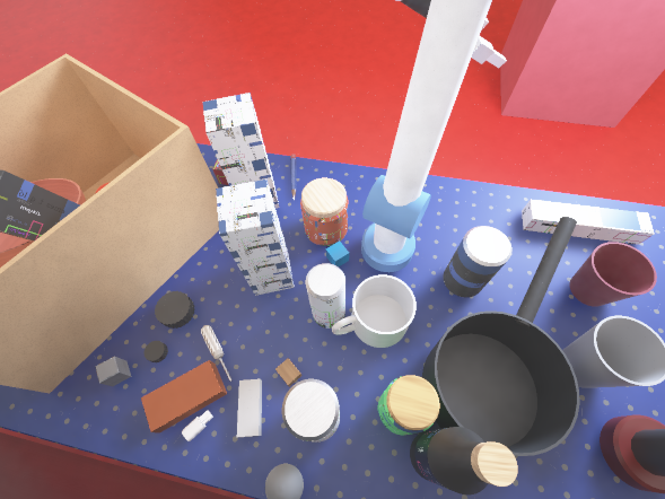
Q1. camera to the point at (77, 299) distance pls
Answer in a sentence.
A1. The camera is separated from the point at (77, 299) by 19.0 in.

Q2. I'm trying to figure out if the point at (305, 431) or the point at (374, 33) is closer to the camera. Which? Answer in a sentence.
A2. Looking at the point at (305, 431) and the point at (374, 33), the camera sits closer to the point at (305, 431).

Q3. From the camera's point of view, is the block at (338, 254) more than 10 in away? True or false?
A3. True.

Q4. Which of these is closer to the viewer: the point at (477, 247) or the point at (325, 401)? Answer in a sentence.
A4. Between the point at (477, 247) and the point at (325, 401), the one closer to the camera is the point at (325, 401).

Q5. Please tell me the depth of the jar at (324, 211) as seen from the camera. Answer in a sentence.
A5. The distance from the camera to the jar at (324, 211) is 21.8 in.

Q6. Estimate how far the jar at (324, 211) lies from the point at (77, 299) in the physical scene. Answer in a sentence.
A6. The point at (77, 299) and the jar at (324, 211) sit about 14.7 in from each other.

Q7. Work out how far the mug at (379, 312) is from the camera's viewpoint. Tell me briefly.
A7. The depth of the mug at (379, 312) is 22.6 in.

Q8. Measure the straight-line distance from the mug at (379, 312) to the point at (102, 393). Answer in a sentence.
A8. The segment joining the mug at (379, 312) and the point at (102, 393) has a length of 17.5 in.

